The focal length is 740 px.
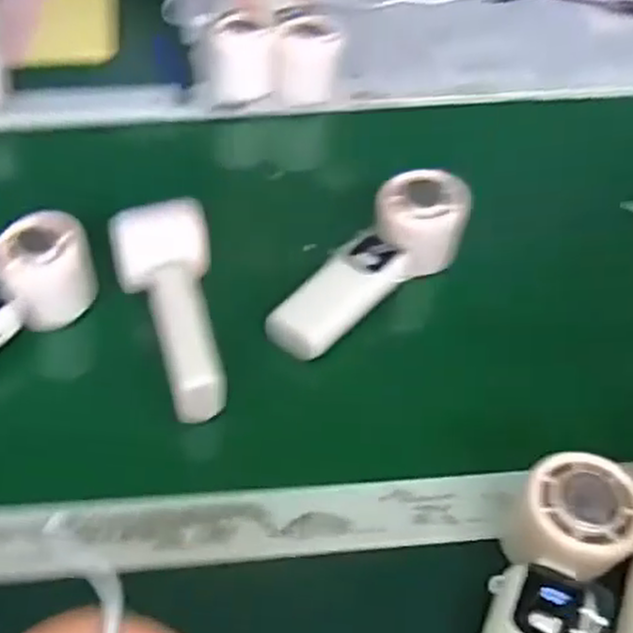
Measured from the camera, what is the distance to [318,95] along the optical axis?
0.704 metres

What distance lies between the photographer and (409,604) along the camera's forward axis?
1.896ft

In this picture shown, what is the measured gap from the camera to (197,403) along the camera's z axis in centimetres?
43.5

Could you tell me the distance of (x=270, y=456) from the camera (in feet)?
2.032

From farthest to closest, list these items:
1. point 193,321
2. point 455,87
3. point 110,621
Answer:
point 455,87 > point 193,321 > point 110,621

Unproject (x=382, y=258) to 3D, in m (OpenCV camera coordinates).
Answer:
(0.042, -0.038, 0.523)

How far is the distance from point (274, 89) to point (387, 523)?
1.440ft

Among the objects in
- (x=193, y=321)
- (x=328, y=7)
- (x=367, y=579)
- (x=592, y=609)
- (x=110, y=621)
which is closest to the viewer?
(x=110, y=621)

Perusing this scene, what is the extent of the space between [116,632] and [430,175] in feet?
1.314

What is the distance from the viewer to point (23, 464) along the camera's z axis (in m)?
0.479

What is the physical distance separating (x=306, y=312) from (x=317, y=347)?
24mm

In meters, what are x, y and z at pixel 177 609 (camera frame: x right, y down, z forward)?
(-0.106, 0.224, 0.535)

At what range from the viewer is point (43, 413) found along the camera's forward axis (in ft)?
1.627

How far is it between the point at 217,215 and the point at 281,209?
0.251 ft

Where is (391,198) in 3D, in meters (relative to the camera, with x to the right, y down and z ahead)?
(0.049, -0.079, 0.537)

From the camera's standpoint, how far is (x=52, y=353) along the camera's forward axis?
20.12 inches

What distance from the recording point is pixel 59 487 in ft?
1.628

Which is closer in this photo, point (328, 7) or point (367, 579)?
point (367, 579)

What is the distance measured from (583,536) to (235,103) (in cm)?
49.7

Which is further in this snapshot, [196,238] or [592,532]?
[196,238]

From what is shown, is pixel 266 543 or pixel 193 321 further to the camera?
pixel 193 321

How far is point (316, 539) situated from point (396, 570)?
0.206 m

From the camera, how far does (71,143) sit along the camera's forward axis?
2.393ft
